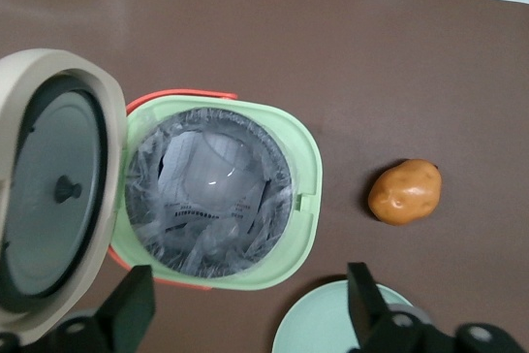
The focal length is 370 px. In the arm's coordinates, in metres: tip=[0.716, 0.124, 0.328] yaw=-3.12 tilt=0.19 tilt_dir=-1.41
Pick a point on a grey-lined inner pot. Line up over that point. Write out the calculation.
Grey-lined inner pot: at (206, 189)
Where the gripper would land: (272, 211)
Gap right in the picture ≈ -0.055 m
Gap up in the picture ≈ 0.018 m
Picture right, in the arm's axes = (cos(yaw), sin(yaw)) = (cos(-3.12), sin(-3.12)) = (-1.000, -0.022)
Picture up, in the arm's axes = (-sin(yaw), cos(yaw)) = (0.022, -1.000)
Move = gap right × picture right + gap up × picture up = -0.055 × (-1.000, -0.022) + 0.018 × (0.022, -1.000) = (0.055, -0.017) m
Target = tip + move = (0.716, 0.124) + (0.055, -0.017) = (0.771, 0.107) m
Distance to move = √(0.055² + (-0.017)²) = 0.058 m
Lined up already (within 0.02 m)? 0.058 ≥ 0.02, so no
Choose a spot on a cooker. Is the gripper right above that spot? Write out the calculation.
Cooker: at (303, 165)
Where the gripper would land: (272, 211)
Gap right in the picture ≈ 0.027 m
Gap up in the picture ≈ 0.037 m
Picture right, in the arm's axes = (cos(yaw), sin(yaw)) = (cos(-3.12), sin(-3.12)) = (-1.000, -0.022)
Picture up, in the arm's axes = (-sin(yaw), cos(yaw)) = (0.022, -1.000)
Move = gap right × picture right + gap up × picture up = 0.027 × (-1.000, -0.022) + 0.037 × (0.022, -1.000) = (-0.026, -0.038) m
Target = tip + move = (0.716, 0.124) + (-0.026, -0.038) = (0.690, 0.086) m
Distance to move = √((-0.026)² + (-0.038)²) = 0.046 m
Lined up (within 0.02 m)? 0.046 ≥ 0.02, so no
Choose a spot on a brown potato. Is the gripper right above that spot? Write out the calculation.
Brown potato: at (404, 191)
Where the gripper would land: (272, 211)
Gap right in the picture ≈ 0.145 m
Gap up in the picture ≈ 0.003 m
Picture right, in the arm's axes = (cos(yaw), sin(yaw)) = (cos(-3.12), sin(-3.12)) = (-1.000, -0.022)
Picture up, in the arm's axes = (-sin(yaw), cos(yaw)) = (0.022, -1.000)
Move = gap right × picture right + gap up × picture up = 0.145 × (-1.000, -0.022) + 0.003 × (0.022, -1.000) = (-0.145, -0.006) m
Target = tip + move = (0.716, 0.124) + (-0.145, -0.006) = (0.571, 0.118) m
Distance to move = √((-0.145)² + (-0.006)²) = 0.145 m
Lined up (within 0.02 m)? 0.145 ≥ 0.02, so no
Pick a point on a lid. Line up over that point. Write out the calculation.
Lid: at (41, 193)
Where the gripper would land: (272, 211)
Gap right in the picture ≈ -0.141 m
Gap up in the picture ≈ 0.024 m
Picture right, in the arm's axes = (cos(yaw), sin(yaw)) = (cos(-3.12), sin(-3.12)) = (-1.000, -0.022)
Picture up, in the arm's axes = (-sin(yaw), cos(yaw)) = (0.022, -1.000)
Move = gap right × picture right + gap up × picture up = -0.141 × (-1.000, -0.022) + 0.024 × (0.022, -1.000) = (0.142, -0.021) m
Target = tip + move = (0.716, 0.124) + (0.142, -0.021) = (0.858, 0.103) m
Distance to move = √(0.142² + (-0.021)²) = 0.144 m
Lined up already (within 0.02 m)? 0.144 ≥ 0.02, so no
